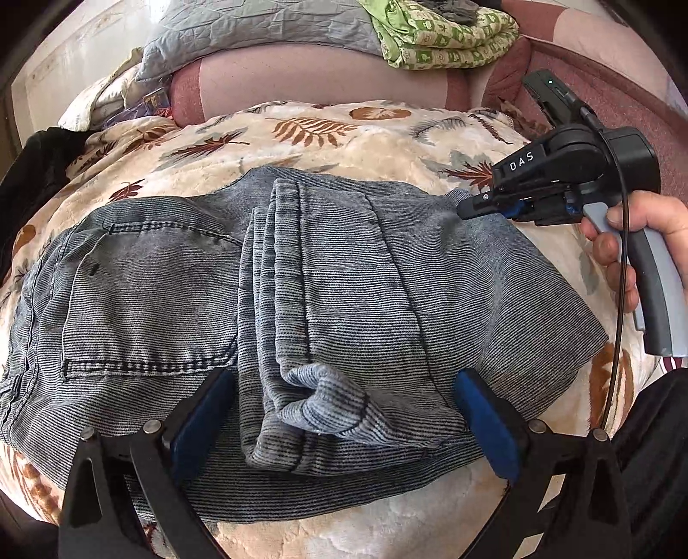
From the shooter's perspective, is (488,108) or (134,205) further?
(488,108)

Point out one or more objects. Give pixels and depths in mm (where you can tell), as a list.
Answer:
- green patterned cloth (443, 38)
- pink bolster (326, 81): 459 mm
- black garment (38, 168)
- grey quilt (257, 30)
- leaf-patterned blanket (344, 133): 287 mm

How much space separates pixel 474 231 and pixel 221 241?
17.1cm

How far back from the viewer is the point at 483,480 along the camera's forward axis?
0.091 metres

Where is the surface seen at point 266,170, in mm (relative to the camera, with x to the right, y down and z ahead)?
(-66, -108, 204)

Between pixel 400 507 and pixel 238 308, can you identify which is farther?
pixel 238 308

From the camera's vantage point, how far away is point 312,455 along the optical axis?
0.080m

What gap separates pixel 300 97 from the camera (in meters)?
0.475

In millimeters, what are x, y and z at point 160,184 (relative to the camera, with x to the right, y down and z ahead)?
(-217, -132, 238)

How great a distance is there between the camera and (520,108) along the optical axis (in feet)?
1.573

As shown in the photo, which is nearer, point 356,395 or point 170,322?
point 356,395

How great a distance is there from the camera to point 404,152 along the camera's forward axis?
257mm

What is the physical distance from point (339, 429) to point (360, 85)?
2.207 feet

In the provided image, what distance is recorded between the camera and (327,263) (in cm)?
13.2

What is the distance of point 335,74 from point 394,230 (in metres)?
0.557

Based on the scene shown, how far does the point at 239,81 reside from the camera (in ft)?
1.360

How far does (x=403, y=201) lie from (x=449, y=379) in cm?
12.6

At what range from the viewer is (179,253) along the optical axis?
0.437 ft
